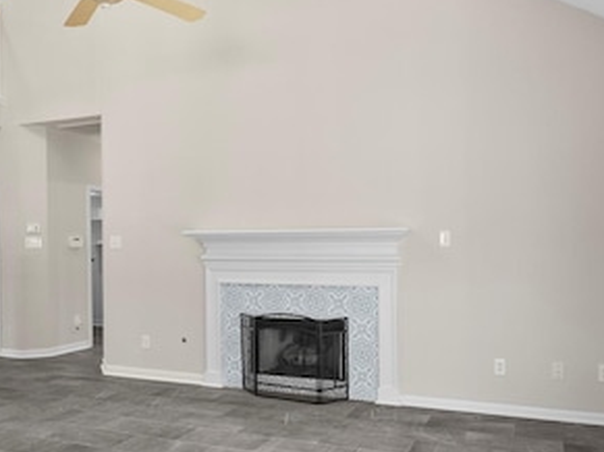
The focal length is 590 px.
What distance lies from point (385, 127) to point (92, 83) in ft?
10.6

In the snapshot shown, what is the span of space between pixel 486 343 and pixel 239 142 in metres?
2.74

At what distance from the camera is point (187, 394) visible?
4.97 metres

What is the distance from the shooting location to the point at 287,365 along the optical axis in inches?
201

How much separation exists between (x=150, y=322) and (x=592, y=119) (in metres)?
4.12

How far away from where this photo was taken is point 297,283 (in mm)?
5058

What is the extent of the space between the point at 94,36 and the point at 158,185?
5.80ft

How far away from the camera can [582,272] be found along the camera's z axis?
4.25m

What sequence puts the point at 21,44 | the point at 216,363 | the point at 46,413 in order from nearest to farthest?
1. the point at 46,413
2. the point at 216,363
3. the point at 21,44

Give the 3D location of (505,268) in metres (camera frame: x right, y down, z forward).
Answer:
(1.50, 0.34, 4.44)

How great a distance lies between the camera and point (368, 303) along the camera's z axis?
190 inches

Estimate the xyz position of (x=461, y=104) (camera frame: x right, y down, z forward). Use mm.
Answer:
(1191, -879, 4666)

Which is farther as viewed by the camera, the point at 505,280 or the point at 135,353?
the point at 135,353

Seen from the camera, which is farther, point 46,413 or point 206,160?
point 206,160

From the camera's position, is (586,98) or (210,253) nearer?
(586,98)

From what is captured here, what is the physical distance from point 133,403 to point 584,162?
12.7 ft

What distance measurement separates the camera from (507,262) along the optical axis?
444 centimetres

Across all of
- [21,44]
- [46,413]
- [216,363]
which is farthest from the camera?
[21,44]

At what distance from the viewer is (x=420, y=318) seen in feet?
15.3

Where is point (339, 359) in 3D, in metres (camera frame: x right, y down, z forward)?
(0.31, 1.14, 4.88)

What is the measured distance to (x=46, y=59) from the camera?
6.61 metres

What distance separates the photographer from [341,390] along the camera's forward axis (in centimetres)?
481

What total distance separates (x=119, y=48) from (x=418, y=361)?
420 cm
